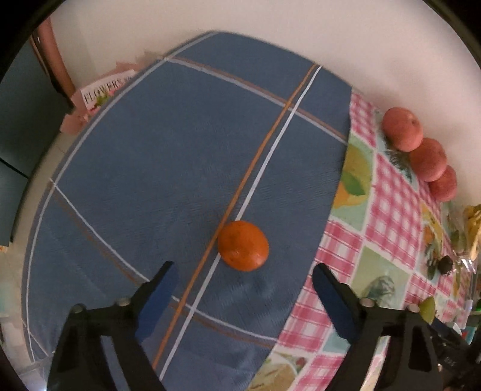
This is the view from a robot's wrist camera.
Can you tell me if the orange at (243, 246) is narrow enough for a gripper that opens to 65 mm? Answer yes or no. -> yes
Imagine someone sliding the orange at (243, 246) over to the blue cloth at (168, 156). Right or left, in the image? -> left
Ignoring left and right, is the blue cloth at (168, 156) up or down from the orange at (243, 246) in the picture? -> up
